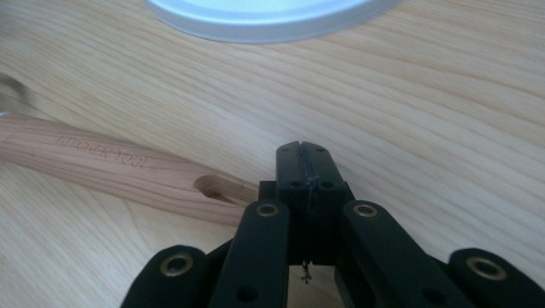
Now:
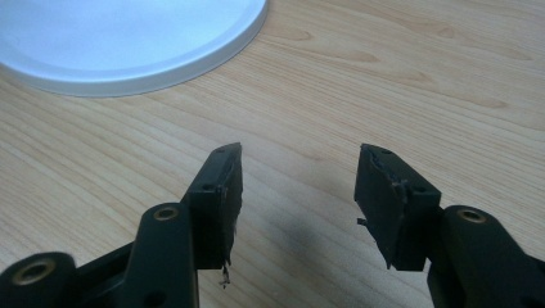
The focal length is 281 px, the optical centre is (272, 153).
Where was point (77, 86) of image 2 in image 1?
[250, 30]
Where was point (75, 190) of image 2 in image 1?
[279, 142]
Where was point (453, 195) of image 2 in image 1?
out of view
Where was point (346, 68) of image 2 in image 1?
out of view
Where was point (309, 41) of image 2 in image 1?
out of view
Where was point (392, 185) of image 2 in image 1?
on the gripper
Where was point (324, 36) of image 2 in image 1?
out of view
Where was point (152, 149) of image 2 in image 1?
[351, 96]
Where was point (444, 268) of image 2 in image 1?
on the gripper
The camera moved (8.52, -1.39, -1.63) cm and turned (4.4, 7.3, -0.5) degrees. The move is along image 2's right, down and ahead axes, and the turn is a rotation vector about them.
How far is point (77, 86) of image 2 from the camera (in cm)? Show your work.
Match in image 1: (250, 30)
Lens distortion: small
Without the rotation = (250, 30) rotated by (-4.4, -7.3, 0.5) degrees = (216, 53)
Parallax in x = 216 − 77 = 139 px
Pixels from centre = 216 − 272 = -56 px
Depth = (focal length × move right − pixels from centre × move ahead) ÷ parallax = (281 × 8.52 − (-56) × (-1.63)) ÷ 139 = (2394.12 − 91.28) ÷ 139 = 2302.84 ÷ 139 = 16.6 cm
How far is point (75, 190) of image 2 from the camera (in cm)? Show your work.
Match in image 1: (279, 142)
Lens distortion: small
Without the rotation = (279, 142) rotated by (-4.4, -7.3, 0.5) degrees = (243, 164)
Parallax in x = 243 − 75 = 168 px
Pixels from centre = 243 − 272 = -29 px
Depth = (focal length × move right − pixels from centre × move ahead) ÷ parallax = (281 × 8.52 − (-29) × (-1.63)) ÷ 168 = (2394.12 − 47.27) ÷ 168 = 2346.85 ÷ 168 = 14.0 cm
